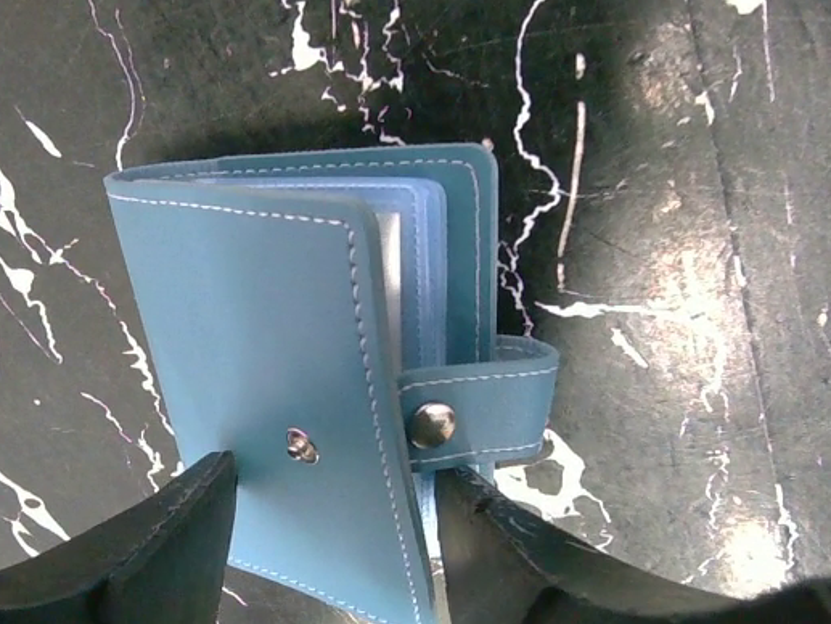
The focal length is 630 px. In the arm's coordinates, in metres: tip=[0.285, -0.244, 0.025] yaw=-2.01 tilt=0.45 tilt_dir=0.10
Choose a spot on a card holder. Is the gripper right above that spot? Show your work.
Card holder: pixel (309, 364)
Going straight down, the gripper lands at: (333, 466)
Gap right in the image ≈ 0.001 m
Gap up in the image ≈ 0.038 m
Image right, in the arm's axes = (cos(yaw), sin(yaw)) = (cos(-2.01), sin(-2.01)) = (-0.425, -0.905)
Image up, in the arm's axes = (-sin(yaw), cos(yaw)) = (0.905, -0.425)
Move = gap right * image right + gap up * image up = 0.001 * (-0.425, -0.905) + 0.038 * (0.905, -0.425) = (0.034, -0.017) m
Target = tip + move = (0.285, -0.244) + (0.034, -0.017) = (0.319, -0.261) m
Distance to move = sqrt(0.034^2 + (-0.017)^2) = 0.038 m
Lined up (within 0.02 m)? 0.038 >= 0.02, so no
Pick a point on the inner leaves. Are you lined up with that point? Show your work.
Inner leaves: pixel (423, 267)
Going straight down, the gripper lands at: (333, 466)
Gap right in the image ≈ 0.018 m
Gap up in the image ≈ 0.051 m
Image right, in the arm's axes = (cos(yaw), sin(yaw)) = (cos(-2.01), sin(-2.01)) = (-0.425, -0.905)
Image up, in the arm's axes = (-sin(yaw), cos(yaw)) = (0.905, -0.425)
Move = gap right * image right + gap up * image up = 0.018 * (-0.425, -0.905) + 0.051 * (0.905, -0.425) = (0.039, -0.038) m
Target = tip + move = (0.285, -0.244) + (0.039, -0.038) = (0.324, -0.282) m
Distance to move = sqrt(0.039^2 + (-0.038)^2) = 0.054 m
Lined up (within 0.02 m)? 0.054 >= 0.02, so no
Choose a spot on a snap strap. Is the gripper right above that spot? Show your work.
Snap strap: pixel (476, 415)
Going straight down, the gripper lands at: (333, 466)
Gap right in the image ≈ 0.031 m
Gap up in the image ≈ 0.026 m
Image right, in the arm's axes = (cos(yaw), sin(yaw)) = (cos(-2.01), sin(-2.01)) = (-0.425, -0.905)
Image up, in the arm's axes = (-sin(yaw), cos(yaw)) = (0.905, -0.425)
Move = gap right * image right + gap up * image up = 0.031 * (-0.425, -0.905) + 0.026 * (0.905, -0.425) = (0.010, -0.039) m
Target = tip + move = (0.285, -0.244) + (0.010, -0.039) = (0.295, -0.283) m
Distance to move = sqrt(0.010^2 + (-0.039)^2) = 0.040 m
Lined up (within 0.02 m)? 0.040 >= 0.02, so no
